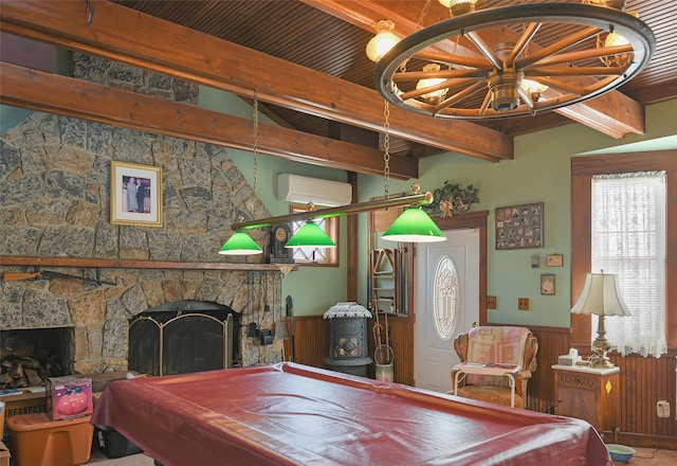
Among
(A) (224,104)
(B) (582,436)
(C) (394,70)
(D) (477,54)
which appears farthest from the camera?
(A) (224,104)

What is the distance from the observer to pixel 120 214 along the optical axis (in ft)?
16.7

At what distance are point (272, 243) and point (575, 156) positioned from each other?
3.18 meters

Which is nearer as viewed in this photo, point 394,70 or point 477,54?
point 394,70

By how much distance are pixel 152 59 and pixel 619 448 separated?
173 inches

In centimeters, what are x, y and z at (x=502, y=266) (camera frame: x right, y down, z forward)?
(168, 34, 564)

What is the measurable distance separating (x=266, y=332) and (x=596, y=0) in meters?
4.70

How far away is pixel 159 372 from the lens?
5.34 metres

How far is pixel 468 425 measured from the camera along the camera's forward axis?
2.38 meters

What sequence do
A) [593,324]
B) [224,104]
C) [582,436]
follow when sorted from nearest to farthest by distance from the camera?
[582,436], [593,324], [224,104]

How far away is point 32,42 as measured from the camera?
15.1 feet

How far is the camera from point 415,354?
6.52m

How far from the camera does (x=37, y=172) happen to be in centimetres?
463

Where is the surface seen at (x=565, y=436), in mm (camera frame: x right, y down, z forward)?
(887, 796, 2154)

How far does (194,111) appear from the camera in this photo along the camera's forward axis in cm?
477

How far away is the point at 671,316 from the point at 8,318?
17.9ft

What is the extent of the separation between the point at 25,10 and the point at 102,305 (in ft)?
9.70

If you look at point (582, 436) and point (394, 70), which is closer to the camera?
point (394, 70)

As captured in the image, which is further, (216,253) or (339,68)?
(216,253)

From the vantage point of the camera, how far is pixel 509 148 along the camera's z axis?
5.60 meters

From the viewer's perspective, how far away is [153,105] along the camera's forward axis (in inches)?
178

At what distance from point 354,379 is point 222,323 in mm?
2853

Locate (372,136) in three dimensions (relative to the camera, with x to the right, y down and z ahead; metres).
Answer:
(0.40, -1.12, 6.38)
